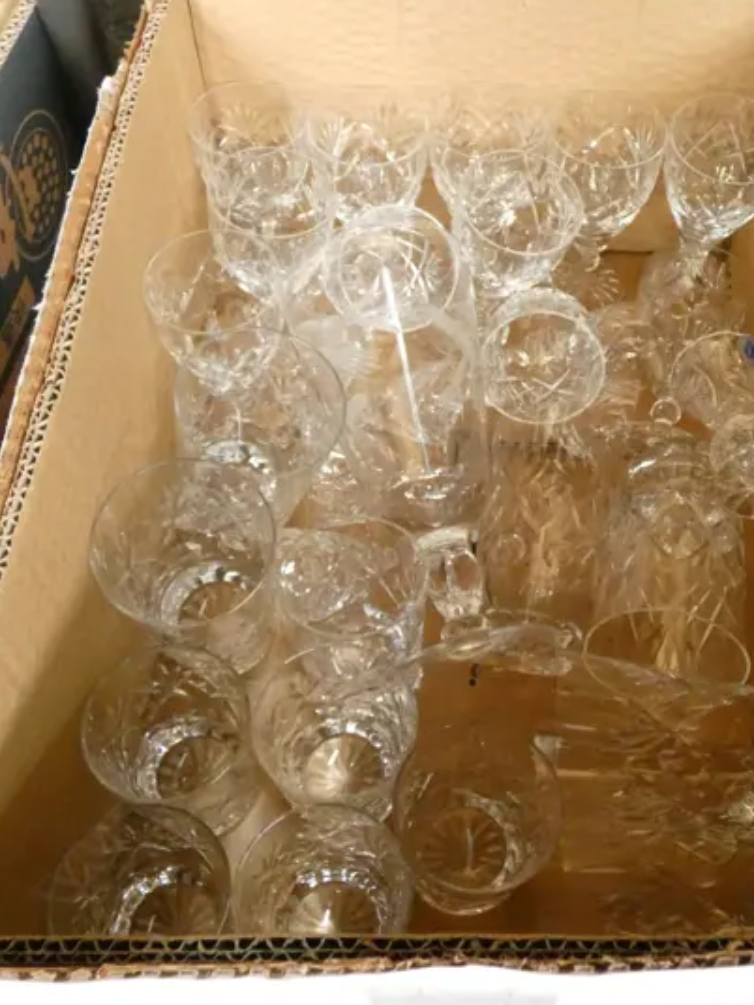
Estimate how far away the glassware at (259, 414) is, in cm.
65.5
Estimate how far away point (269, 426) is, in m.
0.613
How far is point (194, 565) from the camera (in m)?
0.618
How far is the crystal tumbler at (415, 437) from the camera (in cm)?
75.9
